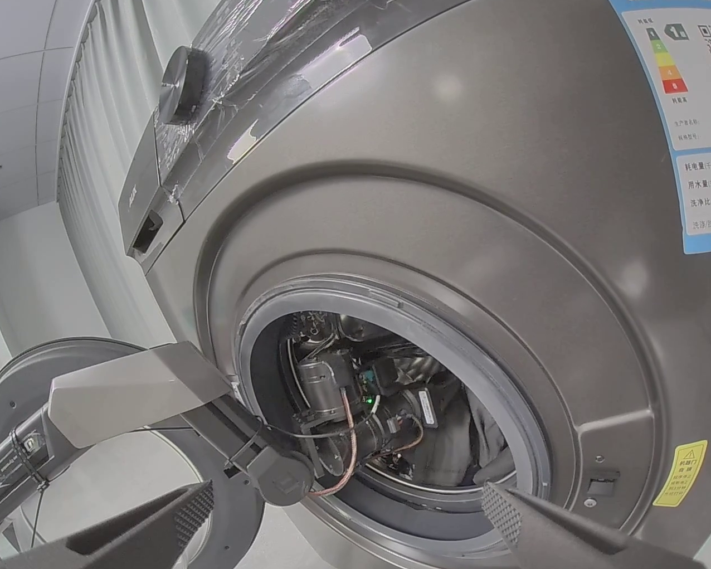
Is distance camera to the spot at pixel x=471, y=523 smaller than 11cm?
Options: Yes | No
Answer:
No
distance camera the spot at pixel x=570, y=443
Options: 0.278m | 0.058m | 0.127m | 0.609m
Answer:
0.127m
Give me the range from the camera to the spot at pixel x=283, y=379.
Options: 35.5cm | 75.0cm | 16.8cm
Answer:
35.5cm
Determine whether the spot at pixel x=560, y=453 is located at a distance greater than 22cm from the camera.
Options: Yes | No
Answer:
No
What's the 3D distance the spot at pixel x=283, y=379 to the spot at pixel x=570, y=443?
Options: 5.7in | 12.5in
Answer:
12.5in
